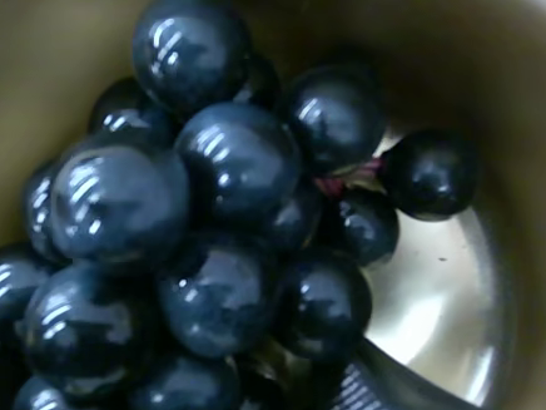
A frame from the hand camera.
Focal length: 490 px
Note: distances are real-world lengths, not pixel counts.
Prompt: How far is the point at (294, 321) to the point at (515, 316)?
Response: 6.6 centimeters

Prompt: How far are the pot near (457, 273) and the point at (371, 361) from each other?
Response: 4.7 centimeters

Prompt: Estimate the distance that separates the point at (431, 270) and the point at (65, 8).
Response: 10.3 centimeters

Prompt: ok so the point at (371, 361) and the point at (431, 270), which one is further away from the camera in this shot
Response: the point at (431, 270)

